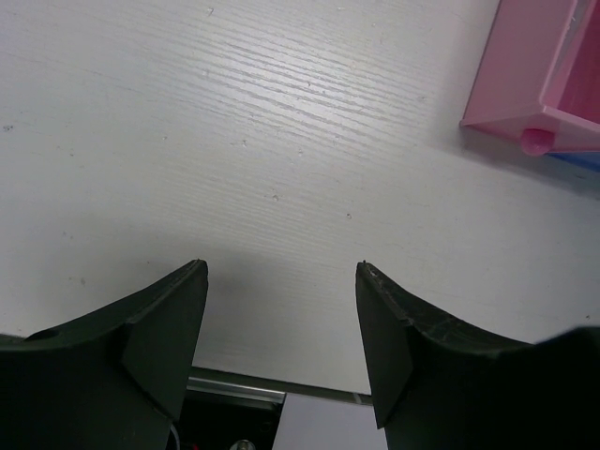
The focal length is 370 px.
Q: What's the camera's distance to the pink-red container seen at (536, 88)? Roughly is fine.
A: 8 inches
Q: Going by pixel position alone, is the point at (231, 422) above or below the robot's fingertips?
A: below
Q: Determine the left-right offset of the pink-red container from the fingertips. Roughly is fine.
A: right: 5 inches
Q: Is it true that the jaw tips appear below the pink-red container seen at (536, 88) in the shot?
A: yes
